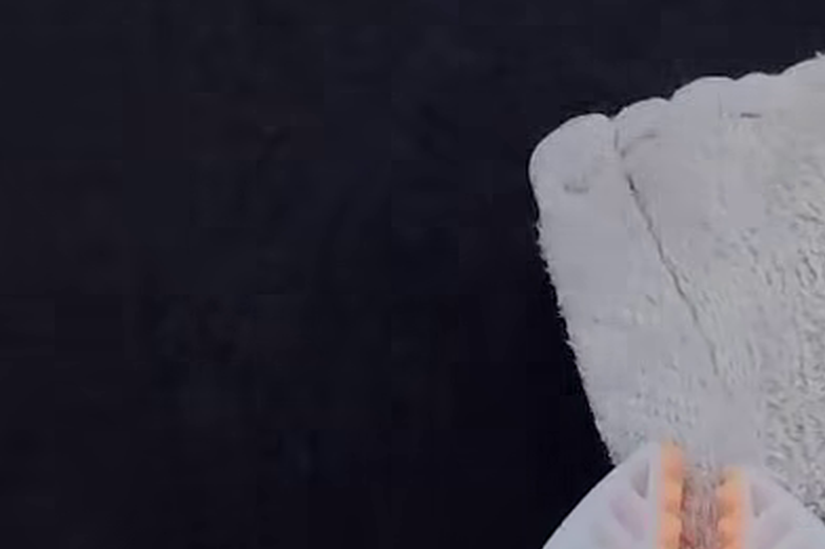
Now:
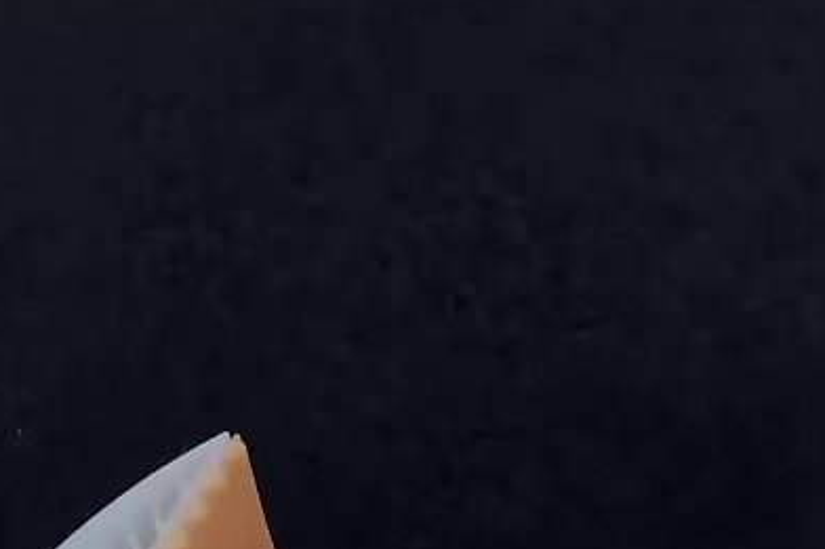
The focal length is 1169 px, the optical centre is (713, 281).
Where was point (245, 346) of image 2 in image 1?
out of view
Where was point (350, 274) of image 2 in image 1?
out of view
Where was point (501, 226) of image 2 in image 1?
out of view
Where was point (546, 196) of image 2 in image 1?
out of view
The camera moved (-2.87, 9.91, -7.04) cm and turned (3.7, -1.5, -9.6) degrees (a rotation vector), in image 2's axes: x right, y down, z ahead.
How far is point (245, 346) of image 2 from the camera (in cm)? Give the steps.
Match in image 1: out of view, so can't triangulate
Depth ≈ 18.2 cm
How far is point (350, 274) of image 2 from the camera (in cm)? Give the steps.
Match in image 1: out of view, so can't triangulate
Depth ≈ 19.1 cm
